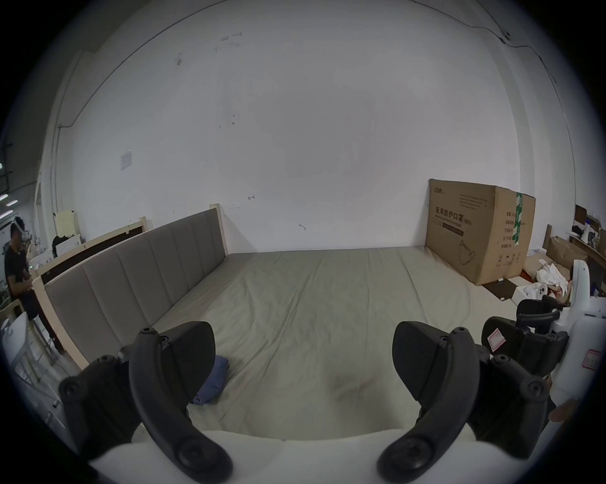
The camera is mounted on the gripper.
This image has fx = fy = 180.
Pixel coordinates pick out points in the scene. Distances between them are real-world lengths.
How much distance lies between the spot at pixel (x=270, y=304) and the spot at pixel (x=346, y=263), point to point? The straight-line distance between the spot at pixel (x=270, y=304) and the spot at pixel (x=346, y=263) is 503mm.
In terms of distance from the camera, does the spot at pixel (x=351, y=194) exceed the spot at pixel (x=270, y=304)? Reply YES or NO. YES
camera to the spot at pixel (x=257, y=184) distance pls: The z-distance from the camera to the spot at pixel (x=257, y=184) is 1129mm.
